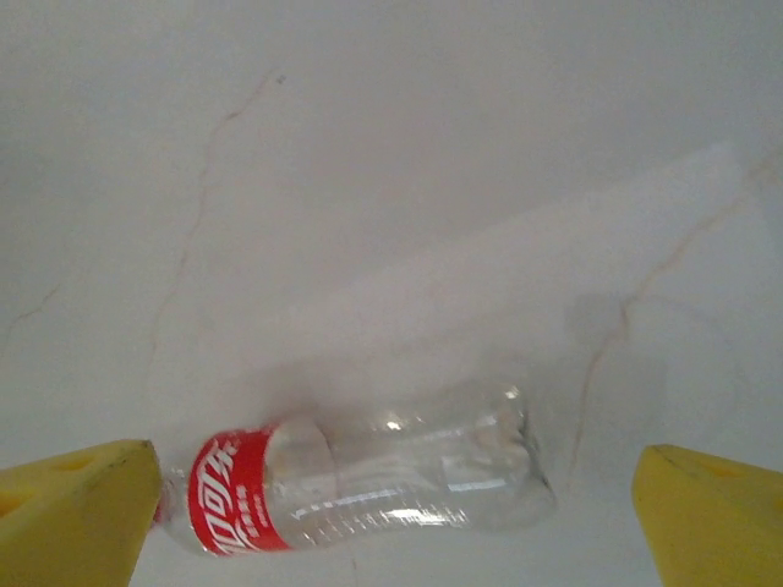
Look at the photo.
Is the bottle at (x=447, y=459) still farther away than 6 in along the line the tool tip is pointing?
No.
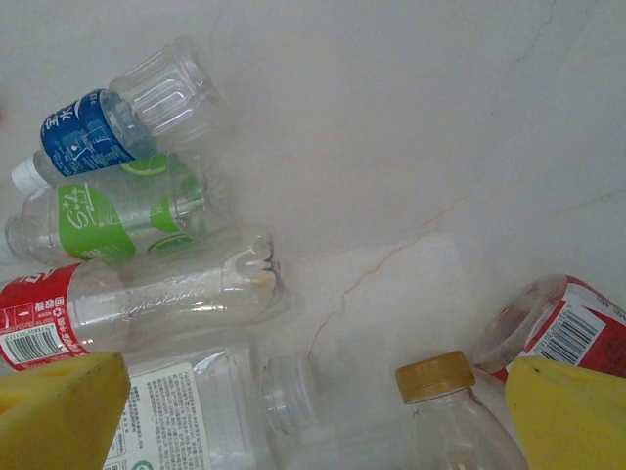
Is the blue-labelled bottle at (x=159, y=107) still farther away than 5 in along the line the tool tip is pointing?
Yes.
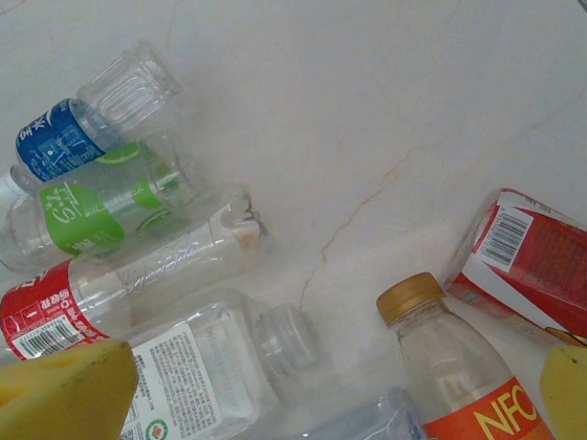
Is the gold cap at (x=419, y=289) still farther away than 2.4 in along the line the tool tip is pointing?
Yes.
